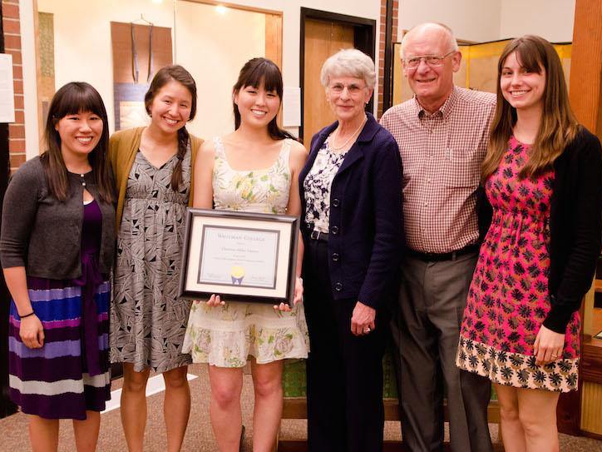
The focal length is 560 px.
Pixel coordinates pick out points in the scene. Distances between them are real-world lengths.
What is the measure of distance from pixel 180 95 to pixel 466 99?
1.10 m

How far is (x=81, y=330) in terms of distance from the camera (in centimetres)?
210

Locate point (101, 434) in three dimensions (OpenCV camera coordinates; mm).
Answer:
(-1039, 1089, 2939)

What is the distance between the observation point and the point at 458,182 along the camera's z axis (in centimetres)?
207

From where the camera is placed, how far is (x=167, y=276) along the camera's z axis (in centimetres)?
224

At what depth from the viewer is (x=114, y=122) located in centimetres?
415

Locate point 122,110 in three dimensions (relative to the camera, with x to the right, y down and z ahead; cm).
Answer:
(-133, -86, 420)

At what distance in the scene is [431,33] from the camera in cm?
211

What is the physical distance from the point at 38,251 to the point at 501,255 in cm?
161

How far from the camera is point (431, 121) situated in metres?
2.16

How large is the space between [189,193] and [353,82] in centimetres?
78

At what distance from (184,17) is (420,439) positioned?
347 centimetres

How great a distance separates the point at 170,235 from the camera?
7.33 ft

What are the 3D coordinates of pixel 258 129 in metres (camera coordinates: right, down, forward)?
(-0.17, -0.38, 2.22)

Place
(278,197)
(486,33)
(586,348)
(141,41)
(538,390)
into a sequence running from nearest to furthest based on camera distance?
1. (538,390)
2. (278,197)
3. (586,348)
4. (141,41)
5. (486,33)

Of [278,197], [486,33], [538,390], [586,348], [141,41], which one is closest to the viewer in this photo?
[538,390]

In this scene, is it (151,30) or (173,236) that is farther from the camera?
(151,30)

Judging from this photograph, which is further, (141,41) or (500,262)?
(141,41)

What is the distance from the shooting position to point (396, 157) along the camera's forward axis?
2027 millimetres

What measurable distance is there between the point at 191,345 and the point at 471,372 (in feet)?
3.42

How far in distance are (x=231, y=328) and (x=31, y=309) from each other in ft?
2.32

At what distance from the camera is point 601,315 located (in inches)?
126
